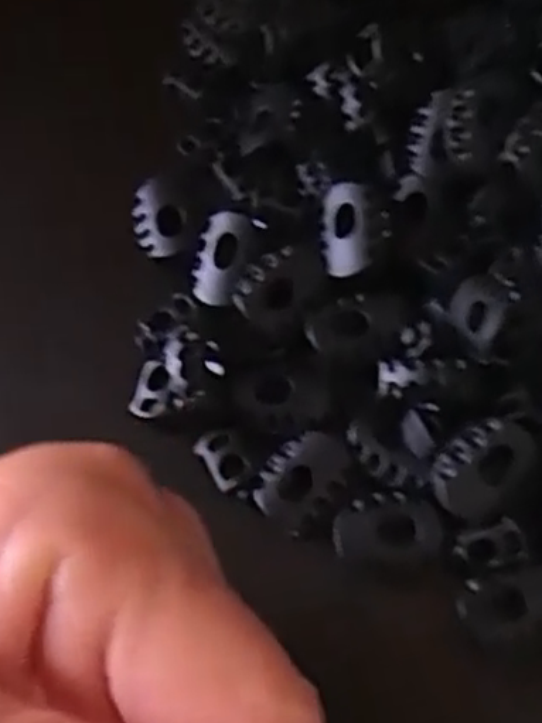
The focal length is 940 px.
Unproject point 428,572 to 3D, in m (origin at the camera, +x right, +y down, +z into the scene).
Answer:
(0.032, 0.043, 0.191)

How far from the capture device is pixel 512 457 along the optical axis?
0.601 ft

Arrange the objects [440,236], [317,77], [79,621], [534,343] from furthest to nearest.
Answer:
1. [317,77]
2. [440,236]
3. [534,343]
4. [79,621]

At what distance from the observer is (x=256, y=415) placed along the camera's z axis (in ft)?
0.661

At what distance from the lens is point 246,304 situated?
20.4 centimetres

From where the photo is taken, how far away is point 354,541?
193mm

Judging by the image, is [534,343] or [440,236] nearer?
[534,343]

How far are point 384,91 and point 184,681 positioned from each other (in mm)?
136

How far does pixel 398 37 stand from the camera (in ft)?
0.670

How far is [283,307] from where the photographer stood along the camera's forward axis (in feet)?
0.665

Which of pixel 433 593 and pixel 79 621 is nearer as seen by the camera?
pixel 79 621

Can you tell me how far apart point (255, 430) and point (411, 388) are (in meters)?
0.036

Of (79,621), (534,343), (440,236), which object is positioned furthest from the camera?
(440,236)

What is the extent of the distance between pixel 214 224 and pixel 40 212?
38.4cm

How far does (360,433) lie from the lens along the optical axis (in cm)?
19.8

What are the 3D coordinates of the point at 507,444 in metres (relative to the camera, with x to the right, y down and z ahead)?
(0.047, 0.016, 0.183)

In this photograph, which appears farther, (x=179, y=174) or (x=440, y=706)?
(x=179, y=174)

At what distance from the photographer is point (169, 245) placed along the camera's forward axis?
217 mm

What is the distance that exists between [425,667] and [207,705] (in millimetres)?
91

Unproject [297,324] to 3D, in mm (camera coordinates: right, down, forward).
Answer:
(6, -8, 202)

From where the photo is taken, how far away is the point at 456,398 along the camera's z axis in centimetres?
18.8

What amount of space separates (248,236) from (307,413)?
1.70 inches

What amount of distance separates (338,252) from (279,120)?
38 mm
